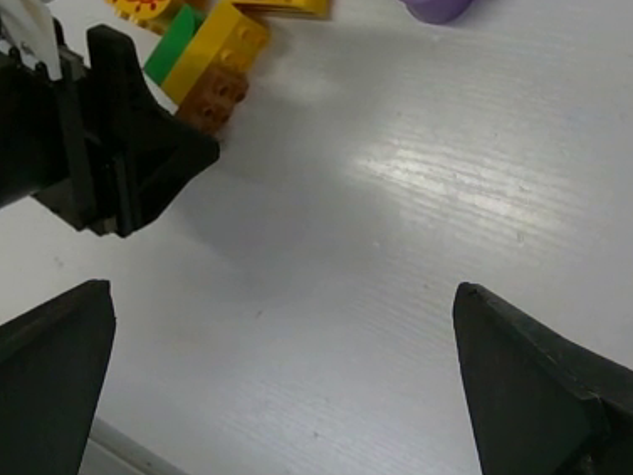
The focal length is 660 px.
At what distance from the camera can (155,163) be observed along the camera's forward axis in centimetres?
33.1

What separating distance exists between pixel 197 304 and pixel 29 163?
148 mm

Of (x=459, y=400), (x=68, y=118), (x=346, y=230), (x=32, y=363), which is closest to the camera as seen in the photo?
(x=32, y=363)

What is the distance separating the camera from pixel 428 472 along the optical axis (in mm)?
329

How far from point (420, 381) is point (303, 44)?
0.19m

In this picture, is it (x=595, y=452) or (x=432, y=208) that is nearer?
(x=595, y=452)

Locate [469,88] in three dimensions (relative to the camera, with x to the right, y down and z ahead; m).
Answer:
(0.076, -0.074, 0.325)

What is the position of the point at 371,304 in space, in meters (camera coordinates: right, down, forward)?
(0.029, 0.035, 0.345)

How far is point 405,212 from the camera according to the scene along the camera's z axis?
33.8cm

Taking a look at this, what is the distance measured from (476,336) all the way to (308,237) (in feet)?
0.77

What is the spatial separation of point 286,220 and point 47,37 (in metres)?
0.16

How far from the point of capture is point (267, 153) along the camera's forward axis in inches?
14.82

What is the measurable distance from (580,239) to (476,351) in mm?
191

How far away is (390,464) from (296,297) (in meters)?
0.10

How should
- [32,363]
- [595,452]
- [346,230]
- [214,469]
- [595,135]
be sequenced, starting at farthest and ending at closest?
[214,469]
[346,230]
[595,135]
[32,363]
[595,452]

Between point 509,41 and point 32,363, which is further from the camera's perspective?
point 509,41

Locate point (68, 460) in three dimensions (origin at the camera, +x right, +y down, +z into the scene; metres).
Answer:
(-0.047, 0.042, 0.124)

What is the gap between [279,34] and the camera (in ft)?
1.23

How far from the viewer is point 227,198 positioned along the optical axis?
0.39m

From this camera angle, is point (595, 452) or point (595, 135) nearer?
point (595, 452)

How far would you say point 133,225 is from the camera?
0.32 meters

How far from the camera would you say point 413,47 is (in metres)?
0.34

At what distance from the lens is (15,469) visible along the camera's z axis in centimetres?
10.2
